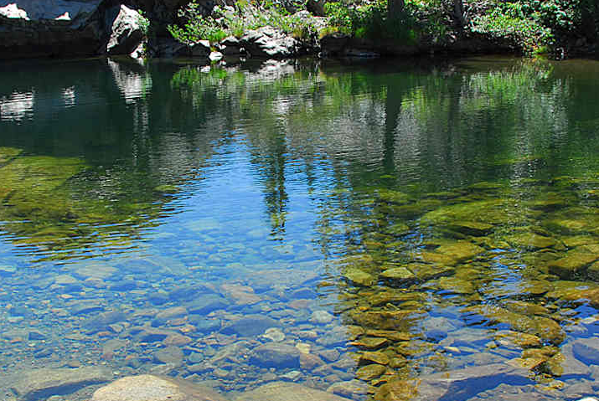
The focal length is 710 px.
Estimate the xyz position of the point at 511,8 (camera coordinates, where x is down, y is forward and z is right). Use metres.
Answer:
(-9.03, 34.44, 9.97)

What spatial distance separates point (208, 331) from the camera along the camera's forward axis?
254 inches

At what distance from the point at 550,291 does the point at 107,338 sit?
168 inches

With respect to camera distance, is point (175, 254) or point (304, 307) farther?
point (175, 254)

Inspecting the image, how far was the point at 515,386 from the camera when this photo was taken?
5.33 m

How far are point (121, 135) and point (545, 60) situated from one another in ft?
71.4

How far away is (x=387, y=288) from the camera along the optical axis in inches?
286

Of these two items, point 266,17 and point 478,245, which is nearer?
point 478,245

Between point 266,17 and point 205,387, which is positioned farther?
point 266,17

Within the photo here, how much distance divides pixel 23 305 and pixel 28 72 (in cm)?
3099

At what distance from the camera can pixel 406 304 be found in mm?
6876

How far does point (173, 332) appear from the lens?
6435mm

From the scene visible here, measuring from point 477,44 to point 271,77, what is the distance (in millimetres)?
11152

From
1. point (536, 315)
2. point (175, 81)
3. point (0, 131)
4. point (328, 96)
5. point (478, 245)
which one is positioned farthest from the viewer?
point (175, 81)

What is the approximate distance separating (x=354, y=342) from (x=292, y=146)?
30.6ft

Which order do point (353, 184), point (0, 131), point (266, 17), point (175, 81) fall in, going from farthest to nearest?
point (266, 17)
point (175, 81)
point (0, 131)
point (353, 184)

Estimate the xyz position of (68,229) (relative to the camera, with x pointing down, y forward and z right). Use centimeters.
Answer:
(40, 963, -319)

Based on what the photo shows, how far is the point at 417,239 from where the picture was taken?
8.79m

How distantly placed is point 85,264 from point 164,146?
7.99m

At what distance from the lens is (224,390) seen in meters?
5.45

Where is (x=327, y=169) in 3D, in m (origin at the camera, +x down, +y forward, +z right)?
(-0.56, 12.92, 0.49)

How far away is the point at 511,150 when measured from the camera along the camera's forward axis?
14.0 metres

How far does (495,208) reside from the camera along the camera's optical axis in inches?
393
